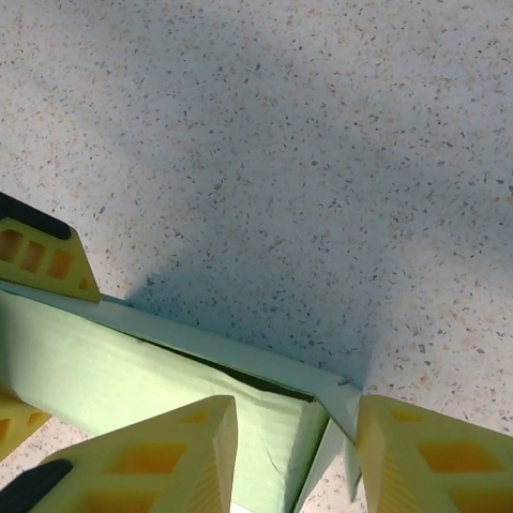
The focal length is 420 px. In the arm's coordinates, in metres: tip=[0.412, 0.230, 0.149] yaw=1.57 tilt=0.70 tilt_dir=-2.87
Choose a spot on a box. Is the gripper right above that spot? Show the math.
Box: pixel (107, 374)
Going straight down, the gripper lands at: (318, 401)
Gap right in the image ≈ -0.072 m
Gap up in the image ≈ 0.008 m
Image right, in the arm's axes = (cos(yaw), sin(yaw)) = (cos(1.57), sin(1.57)) = (0.001, 1.000)
Image up, in the arm's axes = (-sin(yaw), cos(yaw)) = (-1.000, 0.001)
Move = gap right * image right + gap up * image up = -0.072 * (0.001, 1.000) + 0.008 * (-1.000, 0.001) = (-0.008, -0.072) m
New position = tip + move = (0.412, 0.230) + (-0.008, -0.072) = (0.404, 0.158) m
Length of the move = sqrt((-0.008)^2 + (-0.072)^2) = 0.072 m
Lined up (within 0.02 m)? 0.072 >= 0.02, so no
